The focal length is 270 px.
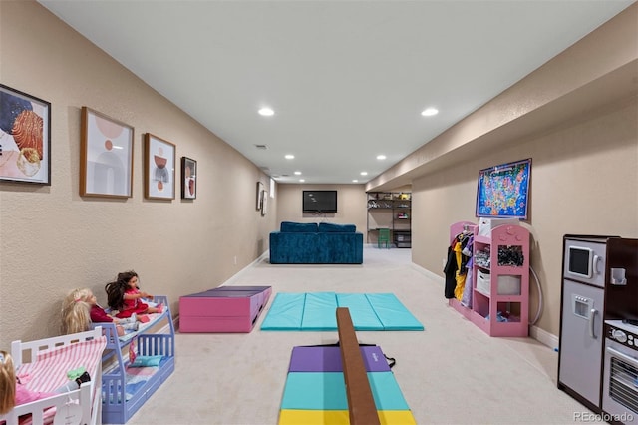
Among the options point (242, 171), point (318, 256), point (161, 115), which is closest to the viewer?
point (161, 115)

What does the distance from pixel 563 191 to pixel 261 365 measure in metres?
3.11

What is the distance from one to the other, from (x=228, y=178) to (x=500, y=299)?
13.7 feet

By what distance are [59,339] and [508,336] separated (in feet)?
12.0

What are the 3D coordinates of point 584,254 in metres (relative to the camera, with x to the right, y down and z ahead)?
(1.79, 0.29, 1.83)

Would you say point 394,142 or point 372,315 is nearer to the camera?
point 372,315

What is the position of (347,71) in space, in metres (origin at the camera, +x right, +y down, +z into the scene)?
(0.23, -1.12, 2.16)

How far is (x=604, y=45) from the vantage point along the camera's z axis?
1.60 meters

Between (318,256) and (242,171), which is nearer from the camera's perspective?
(242,171)

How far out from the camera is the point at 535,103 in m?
2.13

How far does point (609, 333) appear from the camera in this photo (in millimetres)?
1640

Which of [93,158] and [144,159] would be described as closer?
[93,158]

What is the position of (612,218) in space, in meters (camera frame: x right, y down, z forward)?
(2.24, 0.05, 2.08)

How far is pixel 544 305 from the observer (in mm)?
2688

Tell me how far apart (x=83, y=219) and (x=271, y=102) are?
1.88 metres

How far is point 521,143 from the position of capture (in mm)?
3021

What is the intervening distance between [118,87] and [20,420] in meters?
2.09

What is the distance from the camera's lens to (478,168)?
3.84m

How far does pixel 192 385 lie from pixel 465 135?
3597mm

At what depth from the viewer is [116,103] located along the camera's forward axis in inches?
81.7

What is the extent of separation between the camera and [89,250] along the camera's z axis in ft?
6.07

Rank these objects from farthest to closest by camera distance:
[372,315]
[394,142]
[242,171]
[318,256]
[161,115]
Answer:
[318,256] → [242,171] → [394,142] → [372,315] → [161,115]

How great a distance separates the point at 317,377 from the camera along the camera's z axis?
2.01m
